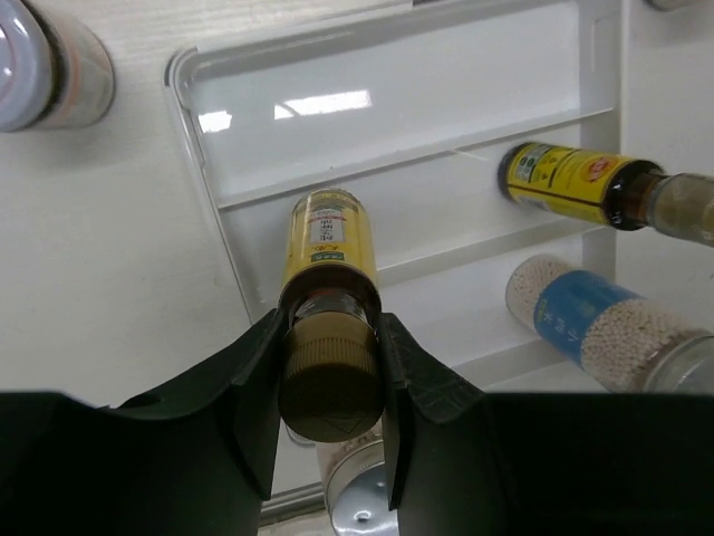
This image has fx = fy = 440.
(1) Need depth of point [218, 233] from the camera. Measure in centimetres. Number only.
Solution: 25.7
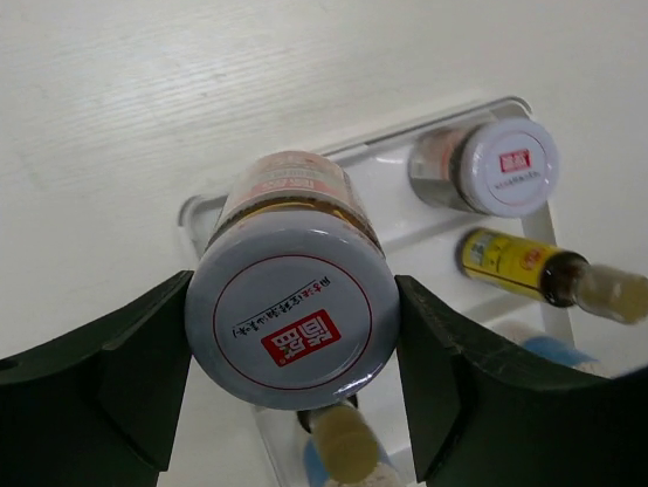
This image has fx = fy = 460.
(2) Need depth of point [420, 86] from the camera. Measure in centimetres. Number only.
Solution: 36.5
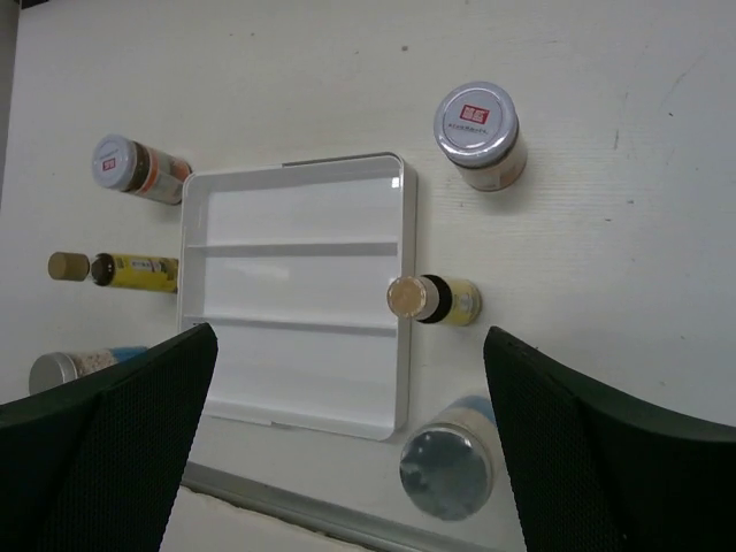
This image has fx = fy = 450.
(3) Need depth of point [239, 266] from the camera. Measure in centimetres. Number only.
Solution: 52.6
